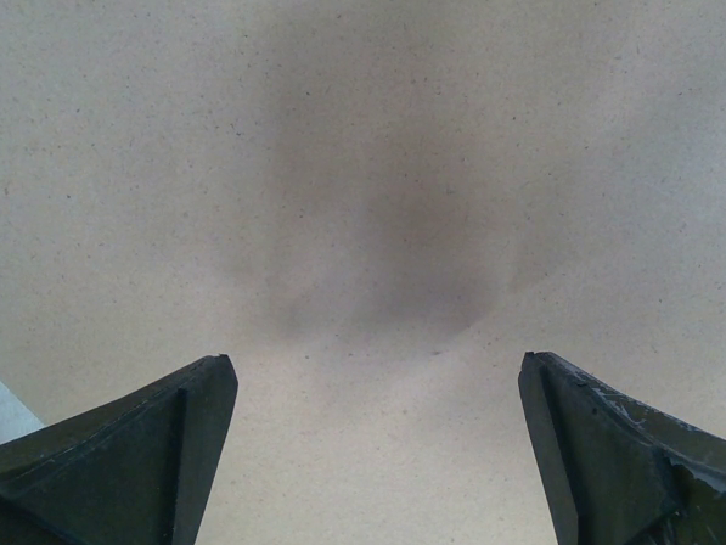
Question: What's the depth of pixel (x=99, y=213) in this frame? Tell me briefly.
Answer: Roughly 6.9 inches from the viewpoint.

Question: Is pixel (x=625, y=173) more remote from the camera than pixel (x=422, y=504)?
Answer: No.

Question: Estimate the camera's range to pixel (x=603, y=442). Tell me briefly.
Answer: Pixel (x=603, y=442) sits about 3.6 inches away.

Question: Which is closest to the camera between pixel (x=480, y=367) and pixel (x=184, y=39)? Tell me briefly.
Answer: That's pixel (x=184, y=39).

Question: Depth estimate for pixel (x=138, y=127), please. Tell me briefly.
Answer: I'd estimate 6.4 inches.

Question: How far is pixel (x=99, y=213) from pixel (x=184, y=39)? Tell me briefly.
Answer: 2.5 inches or so.

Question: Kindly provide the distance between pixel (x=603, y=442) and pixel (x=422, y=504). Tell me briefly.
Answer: I'd say 5.4 inches.

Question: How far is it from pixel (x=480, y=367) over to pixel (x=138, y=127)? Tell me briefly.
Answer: approx 5.3 inches

